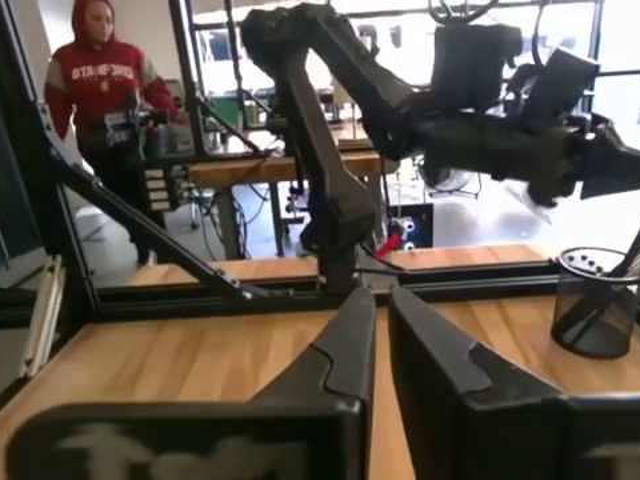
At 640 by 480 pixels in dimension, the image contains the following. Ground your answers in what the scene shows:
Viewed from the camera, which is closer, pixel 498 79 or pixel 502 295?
pixel 498 79

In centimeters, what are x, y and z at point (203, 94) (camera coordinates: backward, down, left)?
(-173.3, -57.5, 45.6)

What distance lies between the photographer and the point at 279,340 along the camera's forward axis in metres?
0.551

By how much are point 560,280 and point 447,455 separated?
49.0 centimetres

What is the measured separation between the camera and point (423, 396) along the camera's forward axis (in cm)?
7.5

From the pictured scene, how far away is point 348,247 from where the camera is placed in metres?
0.567

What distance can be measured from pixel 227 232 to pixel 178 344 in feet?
3.922

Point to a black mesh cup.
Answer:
(596, 310)

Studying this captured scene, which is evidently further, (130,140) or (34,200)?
(130,140)

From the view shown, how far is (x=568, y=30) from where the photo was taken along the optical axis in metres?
3.742

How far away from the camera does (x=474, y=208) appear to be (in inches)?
129.35

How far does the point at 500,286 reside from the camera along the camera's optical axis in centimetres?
58.8

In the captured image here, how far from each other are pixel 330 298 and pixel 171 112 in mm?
1474

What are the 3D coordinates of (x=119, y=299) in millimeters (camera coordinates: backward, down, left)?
(-655, 87, 294)

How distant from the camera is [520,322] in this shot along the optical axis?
53.2 cm

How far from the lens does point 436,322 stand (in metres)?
0.083

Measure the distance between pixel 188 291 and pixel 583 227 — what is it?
2835 millimetres

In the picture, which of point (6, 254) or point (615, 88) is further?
point (615, 88)
